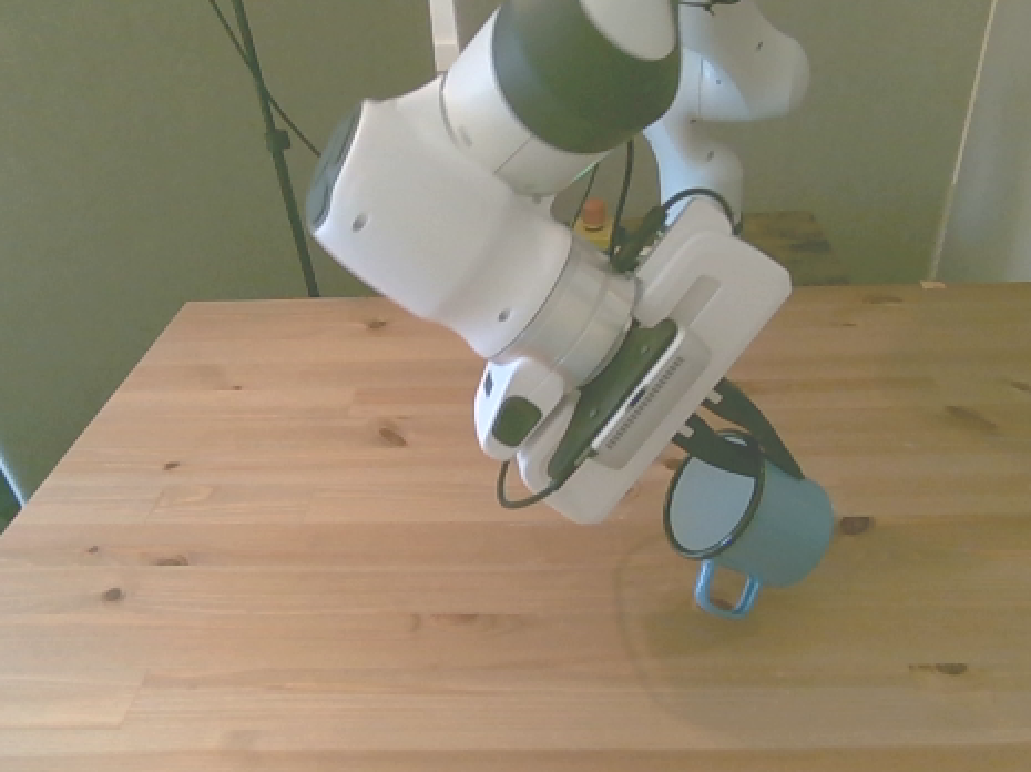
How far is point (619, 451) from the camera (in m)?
0.528
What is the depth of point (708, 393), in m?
0.531
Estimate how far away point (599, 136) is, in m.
0.443
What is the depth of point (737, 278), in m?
0.498
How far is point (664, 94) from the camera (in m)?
0.442
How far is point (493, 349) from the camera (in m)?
0.475
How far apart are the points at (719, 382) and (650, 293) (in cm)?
7.7
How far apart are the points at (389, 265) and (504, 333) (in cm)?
7.0
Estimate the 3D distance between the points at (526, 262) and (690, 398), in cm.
13.7
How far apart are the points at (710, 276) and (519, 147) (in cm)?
12.9
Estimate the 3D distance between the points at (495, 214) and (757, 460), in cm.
23.5
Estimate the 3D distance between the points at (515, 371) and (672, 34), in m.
0.193
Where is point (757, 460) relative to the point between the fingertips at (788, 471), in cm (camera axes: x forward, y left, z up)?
-2.1, 2.5, 1.0
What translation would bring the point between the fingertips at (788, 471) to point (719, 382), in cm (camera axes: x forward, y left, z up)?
-4.7, 5.3, 6.0
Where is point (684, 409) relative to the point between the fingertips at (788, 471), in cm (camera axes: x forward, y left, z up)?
-5.2, 7.5, 4.4
